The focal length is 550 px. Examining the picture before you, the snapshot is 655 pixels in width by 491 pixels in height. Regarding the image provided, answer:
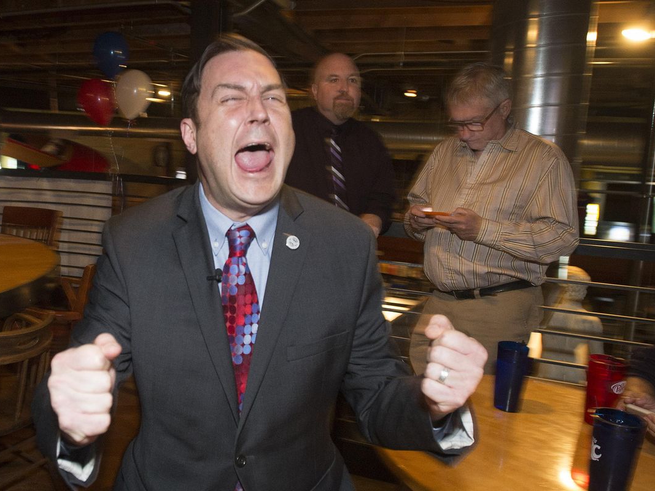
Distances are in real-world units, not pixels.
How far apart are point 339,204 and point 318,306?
4.80ft

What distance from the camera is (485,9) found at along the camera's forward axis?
18.8 ft

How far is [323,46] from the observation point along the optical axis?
708cm

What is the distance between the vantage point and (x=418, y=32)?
688 cm

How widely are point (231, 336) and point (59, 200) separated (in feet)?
21.3

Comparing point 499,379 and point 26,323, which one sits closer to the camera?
point 499,379

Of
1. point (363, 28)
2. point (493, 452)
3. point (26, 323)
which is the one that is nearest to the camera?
point (493, 452)

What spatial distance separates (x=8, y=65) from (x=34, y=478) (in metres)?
10.9

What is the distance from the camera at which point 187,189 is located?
150 cm

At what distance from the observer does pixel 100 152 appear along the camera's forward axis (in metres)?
13.3

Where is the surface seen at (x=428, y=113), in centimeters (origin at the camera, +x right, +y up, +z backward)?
(217, 286, -1194)

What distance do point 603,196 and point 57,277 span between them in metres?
10.4

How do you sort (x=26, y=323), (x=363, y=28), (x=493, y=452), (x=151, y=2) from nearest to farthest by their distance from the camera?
(x=493, y=452)
(x=26, y=323)
(x=151, y=2)
(x=363, y=28)

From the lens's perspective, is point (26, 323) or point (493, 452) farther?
point (26, 323)

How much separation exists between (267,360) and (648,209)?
246 inches

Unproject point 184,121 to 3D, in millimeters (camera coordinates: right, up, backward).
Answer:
(-395, 342, -1507)

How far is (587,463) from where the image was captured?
1.22 meters

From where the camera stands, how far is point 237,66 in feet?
4.56

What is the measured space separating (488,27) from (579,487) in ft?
20.5

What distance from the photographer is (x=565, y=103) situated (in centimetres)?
379

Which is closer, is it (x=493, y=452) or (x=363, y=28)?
(x=493, y=452)

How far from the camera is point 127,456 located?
1.32 meters

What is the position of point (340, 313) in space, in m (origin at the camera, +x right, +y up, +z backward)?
(0.03, -0.17, -1.33)
